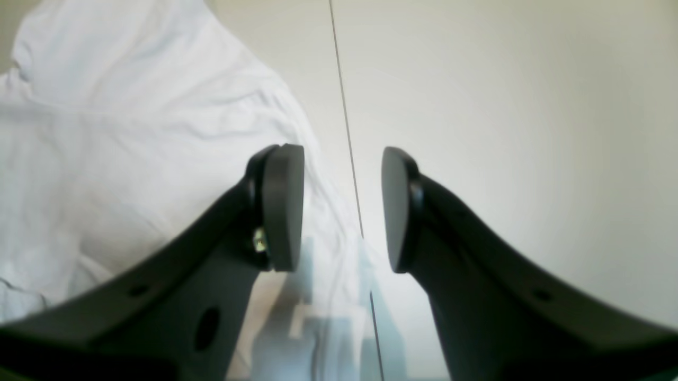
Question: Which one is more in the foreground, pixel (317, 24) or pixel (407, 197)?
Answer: pixel (407, 197)

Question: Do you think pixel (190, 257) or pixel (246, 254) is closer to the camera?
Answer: pixel (190, 257)

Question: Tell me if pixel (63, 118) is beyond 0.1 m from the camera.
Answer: yes

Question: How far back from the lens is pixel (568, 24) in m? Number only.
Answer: 0.307

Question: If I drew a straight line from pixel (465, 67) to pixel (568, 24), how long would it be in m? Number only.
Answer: 0.135

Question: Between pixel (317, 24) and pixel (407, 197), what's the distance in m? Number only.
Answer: 0.260

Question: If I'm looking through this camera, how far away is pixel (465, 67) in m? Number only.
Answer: 0.286

